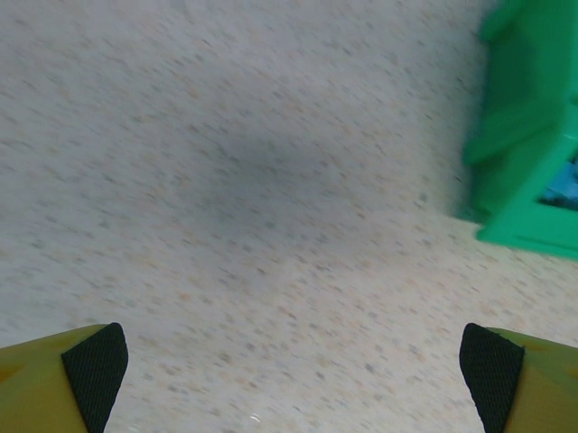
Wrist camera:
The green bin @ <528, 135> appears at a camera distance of 16.6 cm.
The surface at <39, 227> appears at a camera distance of 19.0 cm.
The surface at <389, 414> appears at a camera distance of 19.1 cm.
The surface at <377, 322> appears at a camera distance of 19.9 cm.
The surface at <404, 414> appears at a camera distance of 19.2 cm.
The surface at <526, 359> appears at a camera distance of 7.0 cm.
